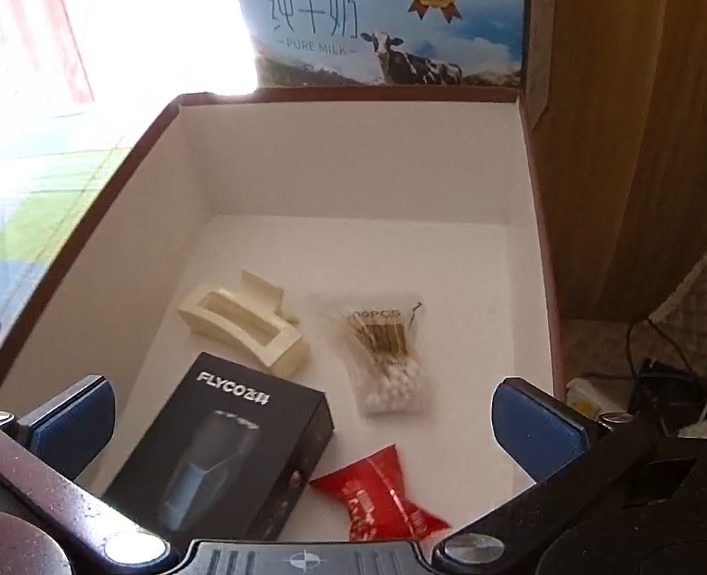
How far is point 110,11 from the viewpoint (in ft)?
4.683

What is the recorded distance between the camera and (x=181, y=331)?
38.1 cm

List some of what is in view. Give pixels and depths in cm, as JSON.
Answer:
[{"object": "red sachet", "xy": [374, 494], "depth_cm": 27.2}, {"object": "black FLYCO box", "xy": [227, 450], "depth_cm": 27.4}, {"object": "cream hair clip", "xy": [244, 323], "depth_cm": 36.2}, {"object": "open white-lined box", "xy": [530, 203], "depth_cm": 30.1}]

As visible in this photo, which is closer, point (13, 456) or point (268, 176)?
point (13, 456)

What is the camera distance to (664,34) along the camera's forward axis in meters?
0.553

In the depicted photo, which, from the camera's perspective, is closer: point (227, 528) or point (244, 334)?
point (227, 528)

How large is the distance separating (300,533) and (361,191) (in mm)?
246

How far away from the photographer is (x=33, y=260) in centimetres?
45.6

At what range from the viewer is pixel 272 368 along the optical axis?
1.094 feet

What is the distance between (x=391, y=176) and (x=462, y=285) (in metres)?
0.093

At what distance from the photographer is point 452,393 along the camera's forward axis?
33.6 cm

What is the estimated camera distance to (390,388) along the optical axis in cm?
31.8

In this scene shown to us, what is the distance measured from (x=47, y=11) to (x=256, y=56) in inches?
46.87

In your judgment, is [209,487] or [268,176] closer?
[209,487]

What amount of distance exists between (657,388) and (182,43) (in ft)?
5.330

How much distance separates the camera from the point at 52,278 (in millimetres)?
269

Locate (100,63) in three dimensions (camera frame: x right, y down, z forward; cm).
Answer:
(-71.1, -63.4, 146.1)

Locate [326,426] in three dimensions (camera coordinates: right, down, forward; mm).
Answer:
(-14, 75, 309)
